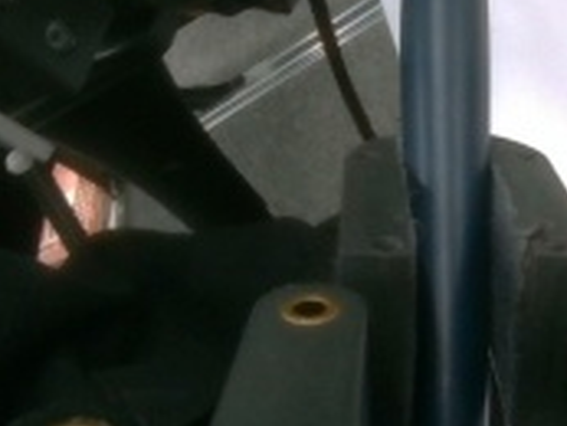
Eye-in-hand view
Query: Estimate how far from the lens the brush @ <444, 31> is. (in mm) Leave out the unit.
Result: 92
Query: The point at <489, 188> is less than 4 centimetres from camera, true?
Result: no
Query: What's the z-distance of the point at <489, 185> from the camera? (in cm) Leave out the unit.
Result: 9.4
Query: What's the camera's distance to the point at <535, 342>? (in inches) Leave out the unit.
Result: 3.1
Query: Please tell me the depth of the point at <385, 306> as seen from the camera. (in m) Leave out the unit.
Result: 0.078
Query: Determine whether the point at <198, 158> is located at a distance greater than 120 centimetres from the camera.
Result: no
